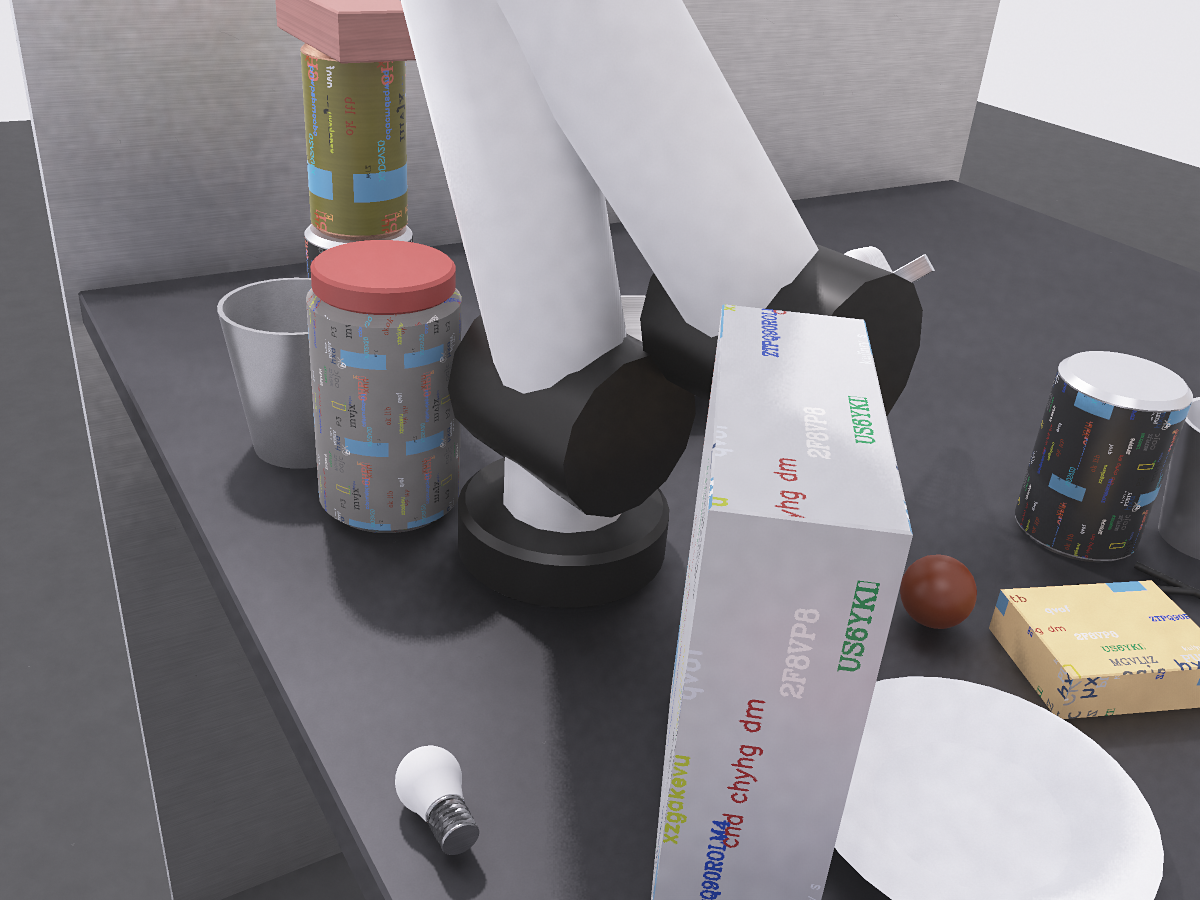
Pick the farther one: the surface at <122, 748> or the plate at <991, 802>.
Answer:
the surface at <122, 748>
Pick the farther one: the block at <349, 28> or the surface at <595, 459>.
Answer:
the block at <349, 28>
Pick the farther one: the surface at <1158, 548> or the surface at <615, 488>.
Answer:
the surface at <1158, 548>
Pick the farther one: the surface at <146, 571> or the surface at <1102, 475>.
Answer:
the surface at <146, 571>
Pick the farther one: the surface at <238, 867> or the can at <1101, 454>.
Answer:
the surface at <238, 867>
